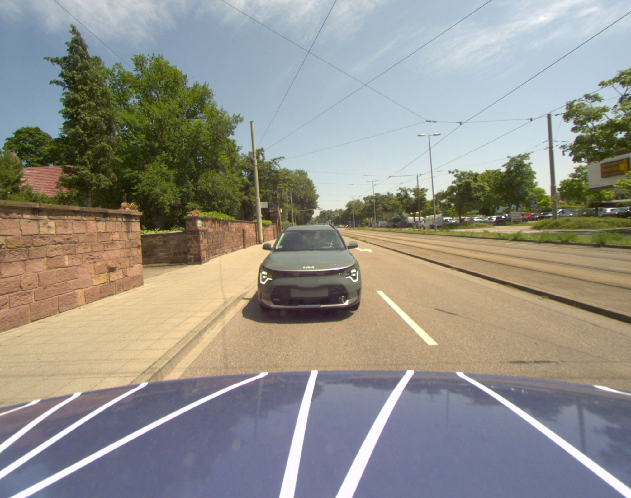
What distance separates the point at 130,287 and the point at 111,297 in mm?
698

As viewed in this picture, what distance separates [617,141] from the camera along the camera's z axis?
58.4ft

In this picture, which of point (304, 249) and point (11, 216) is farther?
point (304, 249)

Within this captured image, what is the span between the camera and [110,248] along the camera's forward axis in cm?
645

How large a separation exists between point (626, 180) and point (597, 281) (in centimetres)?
2965

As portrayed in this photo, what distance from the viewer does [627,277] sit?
6984mm

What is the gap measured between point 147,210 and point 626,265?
4739 centimetres

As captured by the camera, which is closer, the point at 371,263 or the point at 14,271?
the point at 14,271

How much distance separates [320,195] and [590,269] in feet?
228

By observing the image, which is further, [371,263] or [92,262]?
[371,263]

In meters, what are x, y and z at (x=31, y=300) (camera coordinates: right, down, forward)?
(-4.61, 0.83, 4.66)

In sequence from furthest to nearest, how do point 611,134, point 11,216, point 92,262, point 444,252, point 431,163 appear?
point 431,163, point 611,134, point 444,252, point 92,262, point 11,216

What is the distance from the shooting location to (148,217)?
42674 mm

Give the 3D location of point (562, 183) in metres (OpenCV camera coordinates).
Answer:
(44.80, -11.98, 50.89)

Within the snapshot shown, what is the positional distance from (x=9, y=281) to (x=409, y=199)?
211 feet

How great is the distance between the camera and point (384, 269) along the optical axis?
1030 centimetres

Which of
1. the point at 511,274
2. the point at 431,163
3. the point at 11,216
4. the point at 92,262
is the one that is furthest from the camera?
the point at 431,163

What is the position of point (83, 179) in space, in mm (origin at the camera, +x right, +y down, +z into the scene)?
(-10486, -3151, 12592)

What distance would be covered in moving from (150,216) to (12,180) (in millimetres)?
23136

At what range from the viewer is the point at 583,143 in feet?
57.9

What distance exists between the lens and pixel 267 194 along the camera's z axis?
1459 inches

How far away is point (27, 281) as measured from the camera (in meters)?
4.62

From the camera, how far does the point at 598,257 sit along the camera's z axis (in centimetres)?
995
